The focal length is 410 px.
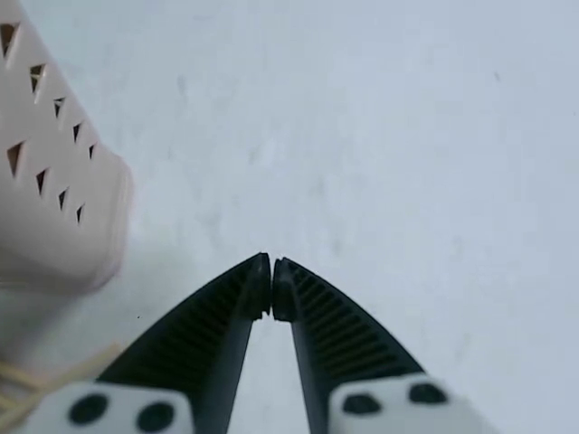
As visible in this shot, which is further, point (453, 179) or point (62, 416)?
point (453, 179)

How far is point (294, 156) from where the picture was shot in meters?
0.243

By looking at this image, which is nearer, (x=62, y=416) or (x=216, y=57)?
(x=62, y=416)

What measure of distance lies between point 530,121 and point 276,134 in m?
0.166

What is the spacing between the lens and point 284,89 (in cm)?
26.0

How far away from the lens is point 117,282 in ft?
0.681

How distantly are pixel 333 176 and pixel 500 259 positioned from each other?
0.345ft

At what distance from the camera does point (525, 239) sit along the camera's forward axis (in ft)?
0.775

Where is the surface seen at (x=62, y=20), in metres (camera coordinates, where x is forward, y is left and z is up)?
(0.266, 0.154, 0.129)

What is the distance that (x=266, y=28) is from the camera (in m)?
0.278

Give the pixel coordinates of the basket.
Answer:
(53,207)

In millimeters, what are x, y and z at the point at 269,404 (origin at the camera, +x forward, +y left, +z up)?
(193, 14, -88)

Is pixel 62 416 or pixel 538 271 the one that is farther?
pixel 538 271

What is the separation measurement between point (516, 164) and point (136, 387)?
0.250 metres

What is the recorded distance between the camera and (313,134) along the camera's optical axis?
250 mm

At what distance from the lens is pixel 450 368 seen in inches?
8.11

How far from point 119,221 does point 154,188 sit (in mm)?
26

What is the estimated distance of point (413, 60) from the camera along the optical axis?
27.8 cm
